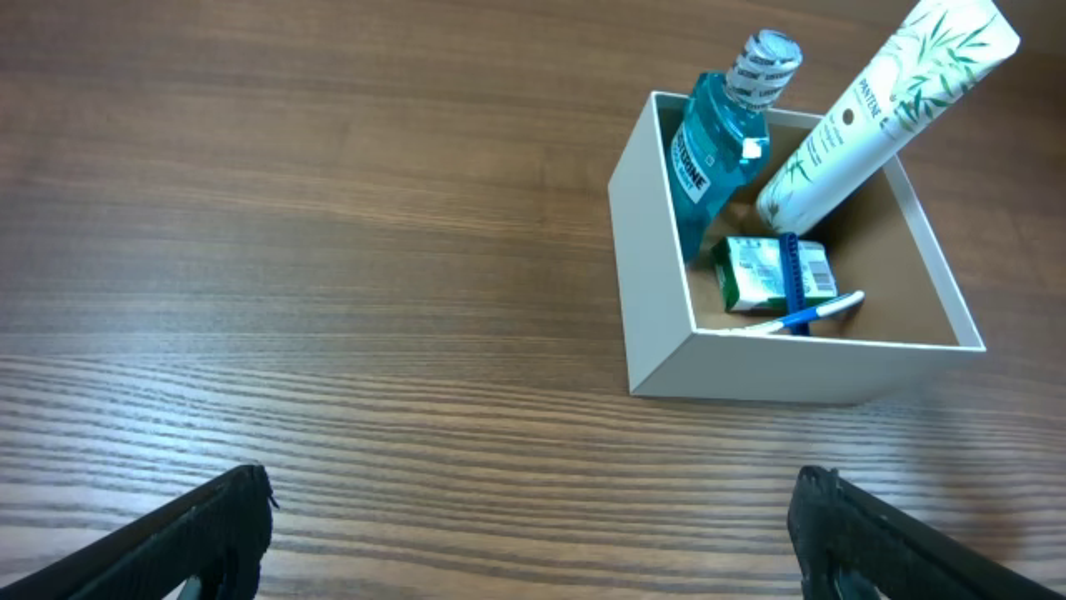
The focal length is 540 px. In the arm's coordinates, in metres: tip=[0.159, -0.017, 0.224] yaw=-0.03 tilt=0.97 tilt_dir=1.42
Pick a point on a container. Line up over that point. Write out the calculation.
Container: pixel (658, 269)
Where the gripper would land: (457, 566)
Offset right in the picture ≈ 0.104 m
Offset up in the picture ≈ 0.160 m
Picture right, in the arm's axes = (cos(yaw), sin(yaw)) = (cos(-0.03), sin(-0.03)) = (1.000, -0.030)
Picture up, in the arm's axes = (-sin(yaw), cos(yaw)) = (0.030, 1.000)
Move = offset right · picture right + offset up · picture up = 0.104 · (1.000, -0.030) + 0.160 · (0.030, 1.000) = (0.109, 0.157) m
Target = tip + move = (0.159, -0.017) + (0.109, 0.157) = (0.268, 0.140) m
Distance to move = √(0.109² + 0.157²) = 0.191 m
Already lined up (within 0.02 m)? 0.191 ≥ 0.02, so no
